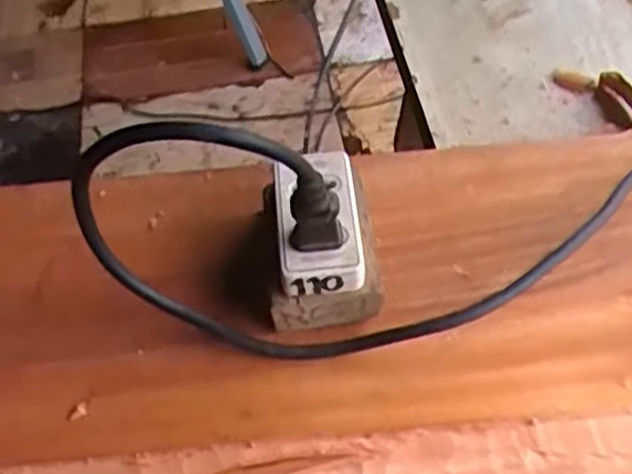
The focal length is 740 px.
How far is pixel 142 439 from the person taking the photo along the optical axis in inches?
15.03

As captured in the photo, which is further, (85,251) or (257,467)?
(85,251)

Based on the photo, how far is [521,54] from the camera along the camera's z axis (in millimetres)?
552

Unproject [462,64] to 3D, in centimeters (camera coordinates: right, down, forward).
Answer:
(10.8, -12.7, 54.3)

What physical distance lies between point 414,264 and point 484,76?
18.2cm

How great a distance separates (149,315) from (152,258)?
0.047m

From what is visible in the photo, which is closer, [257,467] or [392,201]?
[257,467]

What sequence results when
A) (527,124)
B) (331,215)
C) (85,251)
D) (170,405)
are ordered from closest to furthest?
(331,215) → (170,405) → (85,251) → (527,124)

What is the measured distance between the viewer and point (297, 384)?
0.391 meters

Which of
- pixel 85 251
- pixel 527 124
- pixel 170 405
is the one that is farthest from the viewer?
pixel 527 124

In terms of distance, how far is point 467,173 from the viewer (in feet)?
1.501

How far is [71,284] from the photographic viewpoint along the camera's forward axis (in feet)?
1.433

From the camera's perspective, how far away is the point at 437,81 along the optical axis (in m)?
0.540

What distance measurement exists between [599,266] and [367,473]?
7.02 inches

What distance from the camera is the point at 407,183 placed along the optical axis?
456 mm

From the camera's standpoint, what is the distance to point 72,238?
1.467 ft

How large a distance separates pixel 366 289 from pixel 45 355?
183 mm

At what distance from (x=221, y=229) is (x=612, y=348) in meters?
0.234

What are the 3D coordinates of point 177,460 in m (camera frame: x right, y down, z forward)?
(-0.070, 0.113, 0.375)

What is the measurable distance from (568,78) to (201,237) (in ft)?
0.939

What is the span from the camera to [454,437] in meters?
0.374

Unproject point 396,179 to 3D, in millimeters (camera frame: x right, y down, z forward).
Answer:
(50, -36, 460)

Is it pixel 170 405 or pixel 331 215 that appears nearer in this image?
pixel 331 215
